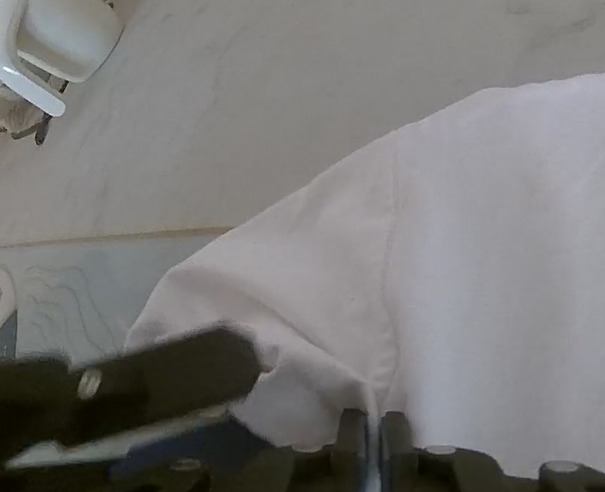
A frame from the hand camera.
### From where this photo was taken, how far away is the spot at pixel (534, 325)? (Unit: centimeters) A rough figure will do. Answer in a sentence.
The spot at pixel (534, 325) has a depth from the camera of 15 centimeters.

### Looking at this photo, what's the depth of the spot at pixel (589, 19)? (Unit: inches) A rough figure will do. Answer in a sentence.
The spot at pixel (589, 19) lies at roughly 7 inches from the camera.

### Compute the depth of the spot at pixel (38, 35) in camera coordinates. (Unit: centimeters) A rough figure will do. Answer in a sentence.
The distance between the lens and the spot at pixel (38, 35) is 43 centimeters.

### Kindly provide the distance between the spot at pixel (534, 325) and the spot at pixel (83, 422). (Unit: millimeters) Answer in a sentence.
Measured point to point, the spot at pixel (534, 325) and the spot at pixel (83, 422) are 125 millimeters apart.

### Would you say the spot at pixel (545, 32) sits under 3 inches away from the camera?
No

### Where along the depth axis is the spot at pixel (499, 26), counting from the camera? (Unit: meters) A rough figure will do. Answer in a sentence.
Looking through the camera, the spot at pixel (499, 26) is about 0.21 meters away.

